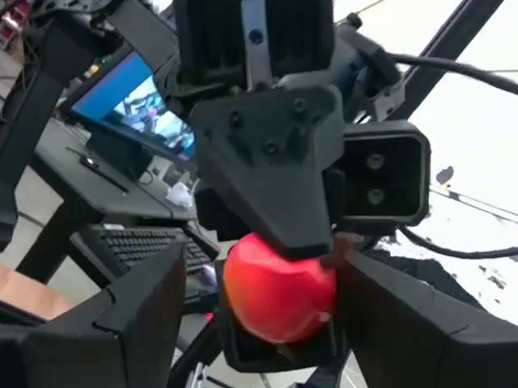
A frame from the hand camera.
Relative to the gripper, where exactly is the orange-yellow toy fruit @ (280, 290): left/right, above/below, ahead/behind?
Right 0.5 centimeters, then down 0.1 centimeters, then back 1.5 centimeters.
